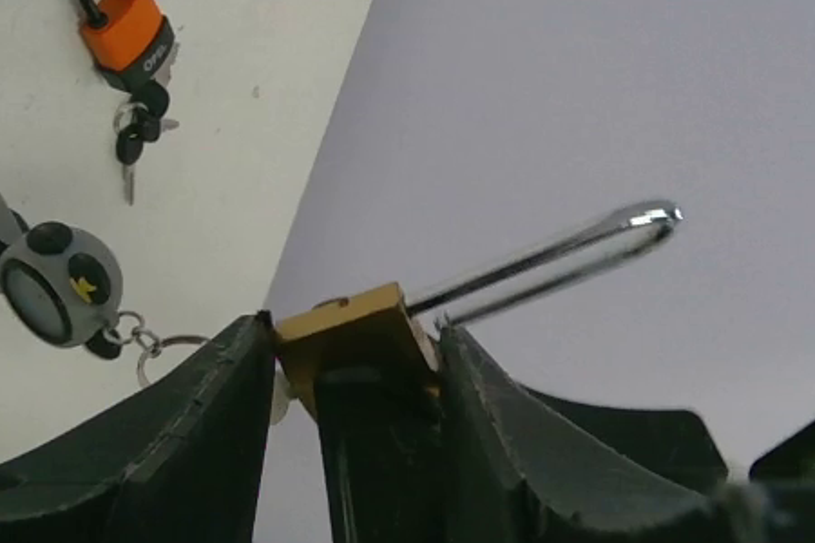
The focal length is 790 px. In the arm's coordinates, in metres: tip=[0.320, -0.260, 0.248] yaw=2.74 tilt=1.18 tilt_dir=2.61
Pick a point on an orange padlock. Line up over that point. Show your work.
Orange padlock: pixel (124, 28)
Going straight down, the gripper lands at: (352, 335)
Error right in the picture: about 0.172 m, after correcting for the viewing angle (in raw pixels, the point is left of the landing spot)
Error up in the picture: about -0.140 m, after correcting for the viewing angle (in raw pixels, the point is above the landing spot)
Picture right, in the arm's axes = (cos(yaw), sin(yaw)) = (cos(2.74), sin(2.74)) = (-0.920, 0.391)
Picture up, in the arm's axes = (-sin(yaw), cos(yaw)) = (-0.391, -0.920)
Move = error right * picture right + error up * picture up = 0.172 * (-0.920, 0.391) + (-0.140) * (-0.391, -0.920) = (-0.103, 0.196) m
New position = tip + move = (0.320, -0.260) + (-0.103, 0.196) = (0.217, -0.064) m
Distance to move = sqrt((-0.103)^2 + 0.196^2) = 0.221 m
Lined up to begin with (within 0.02 m)? 0.221 >= 0.02, so no
